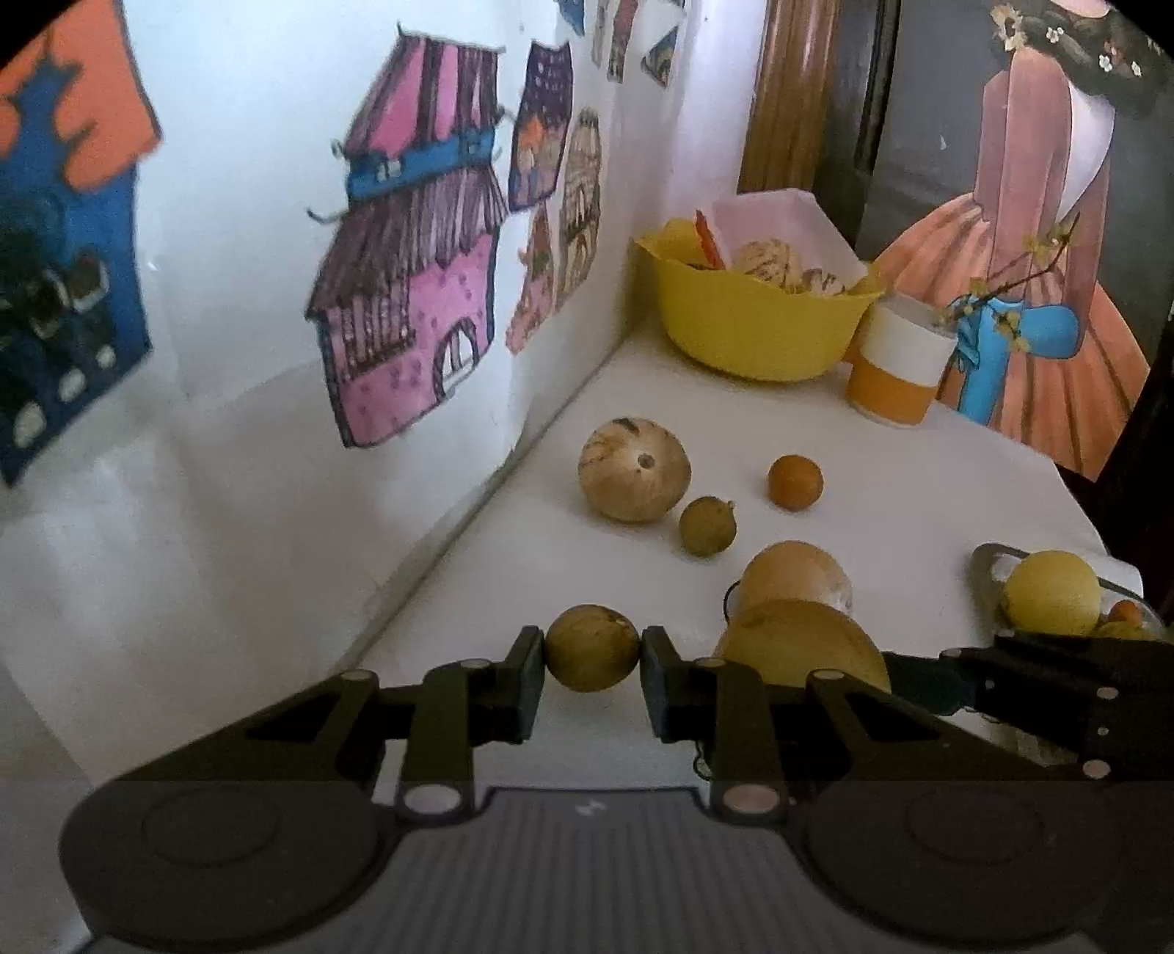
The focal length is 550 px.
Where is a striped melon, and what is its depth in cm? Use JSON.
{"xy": [635, 468], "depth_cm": 24.1}
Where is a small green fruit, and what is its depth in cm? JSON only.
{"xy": [705, 527], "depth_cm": 23.9}
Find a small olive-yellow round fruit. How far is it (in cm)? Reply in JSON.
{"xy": [590, 638], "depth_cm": 14.2}
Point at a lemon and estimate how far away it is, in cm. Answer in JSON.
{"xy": [1050, 594], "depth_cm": 19.7}
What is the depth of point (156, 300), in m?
0.066
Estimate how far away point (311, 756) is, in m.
0.064
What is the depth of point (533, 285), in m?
0.194
